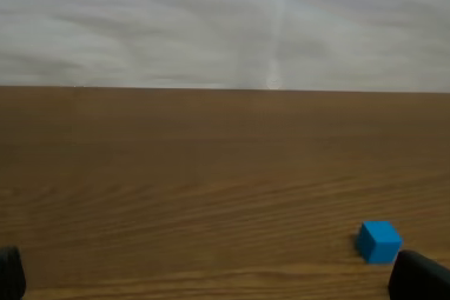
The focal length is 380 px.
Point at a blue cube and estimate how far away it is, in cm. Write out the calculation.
Pixel: (378, 241)
Opposite edges: (379, 221), (379, 264)
Span in pixels = 264 - 221 = 43 px
Real span: about 3.7 cm
Distance = focal length * real span / span in pixels = 380 * 3.7 / 43 = 32.7 cm
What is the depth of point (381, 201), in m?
0.422
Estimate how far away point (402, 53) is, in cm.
69.3
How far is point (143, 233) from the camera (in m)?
0.348
